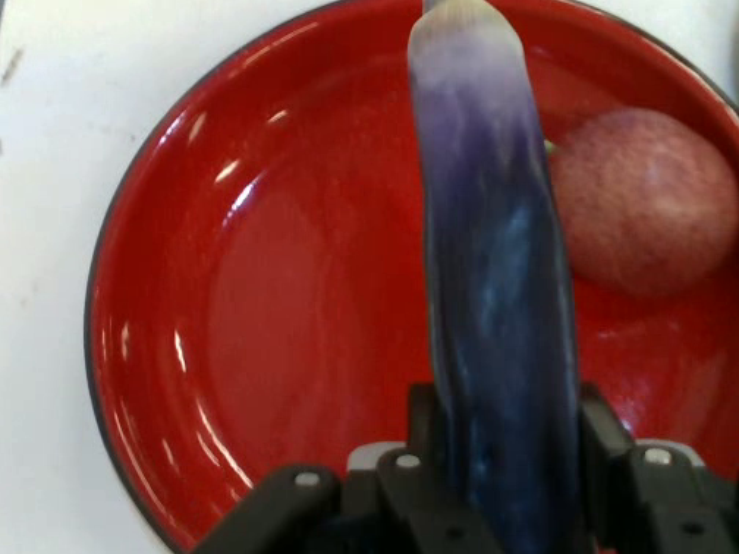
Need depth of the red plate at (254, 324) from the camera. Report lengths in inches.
13.5 in.
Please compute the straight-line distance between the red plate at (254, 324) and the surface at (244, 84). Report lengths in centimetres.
9.4 cm.
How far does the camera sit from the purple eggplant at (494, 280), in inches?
6.1 in.
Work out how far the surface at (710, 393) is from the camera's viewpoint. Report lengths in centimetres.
31.0 cm.
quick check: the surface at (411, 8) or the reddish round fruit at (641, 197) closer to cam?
The reddish round fruit at (641, 197).
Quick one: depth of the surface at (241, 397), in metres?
0.335 m.
